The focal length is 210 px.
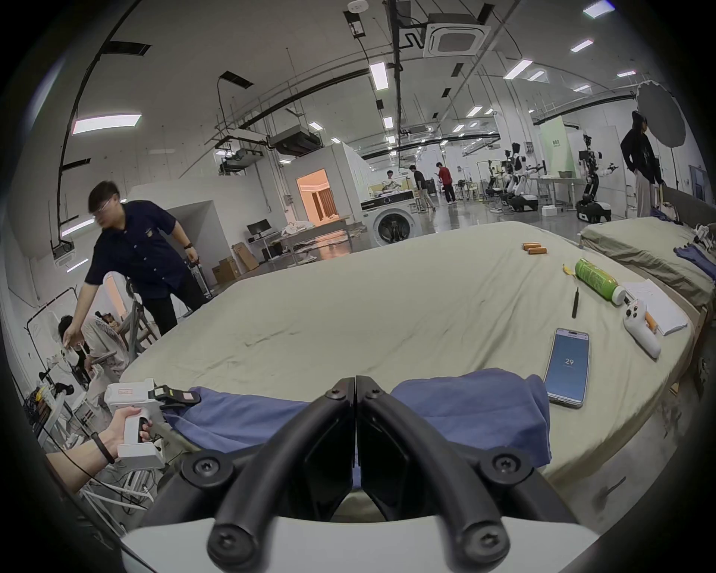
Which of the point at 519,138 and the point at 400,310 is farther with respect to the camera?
the point at 519,138

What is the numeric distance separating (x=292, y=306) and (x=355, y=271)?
31.4 centimetres

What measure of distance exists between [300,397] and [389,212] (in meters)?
2.12

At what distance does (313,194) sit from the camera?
7239 millimetres

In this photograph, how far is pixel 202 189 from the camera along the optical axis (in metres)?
4.32

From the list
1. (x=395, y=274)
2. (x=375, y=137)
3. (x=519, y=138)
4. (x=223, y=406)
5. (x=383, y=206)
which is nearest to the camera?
(x=223, y=406)

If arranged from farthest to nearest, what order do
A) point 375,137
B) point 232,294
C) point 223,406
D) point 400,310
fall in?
point 375,137 > point 232,294 > point 400,310 > point 223,406

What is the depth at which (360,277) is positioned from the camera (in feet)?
2.69

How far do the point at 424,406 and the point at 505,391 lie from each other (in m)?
0.11

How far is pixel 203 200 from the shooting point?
14.311 ft

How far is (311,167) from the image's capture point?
21.356 ft

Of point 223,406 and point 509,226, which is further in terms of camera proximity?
point 509,226

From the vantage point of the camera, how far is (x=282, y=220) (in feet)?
21.92

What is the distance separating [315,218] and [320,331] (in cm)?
752.7

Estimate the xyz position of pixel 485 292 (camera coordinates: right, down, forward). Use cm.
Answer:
(31.6, 1.3, 46.6)

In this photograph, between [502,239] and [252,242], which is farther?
[252,242]

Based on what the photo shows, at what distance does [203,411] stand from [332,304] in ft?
1.53

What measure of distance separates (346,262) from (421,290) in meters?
0.58

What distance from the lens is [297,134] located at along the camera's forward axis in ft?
15.88

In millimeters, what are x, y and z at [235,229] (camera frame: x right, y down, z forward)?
(-3605, -1684, 5429)

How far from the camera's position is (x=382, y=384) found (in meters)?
0.32

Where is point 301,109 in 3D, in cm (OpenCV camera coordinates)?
(-216.4, -671.2, 602.0)

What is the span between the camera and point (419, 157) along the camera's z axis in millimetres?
7174
